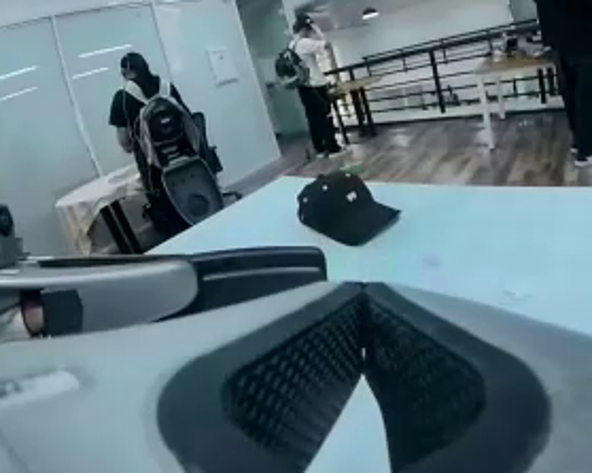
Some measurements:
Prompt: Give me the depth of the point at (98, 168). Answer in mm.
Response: Its depth is about 2983 millimetres.

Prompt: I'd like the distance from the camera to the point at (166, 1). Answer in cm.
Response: It's roughly 283.3 centimetres from the lens.

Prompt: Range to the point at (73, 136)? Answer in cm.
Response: 274.2 centimetres, roughly.

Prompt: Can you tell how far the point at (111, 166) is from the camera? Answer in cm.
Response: I'd estimate 306.3 centimetres.

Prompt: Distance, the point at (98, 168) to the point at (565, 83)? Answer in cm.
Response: The distance is about 398.6 centimetres.

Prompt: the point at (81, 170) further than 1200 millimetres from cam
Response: yes

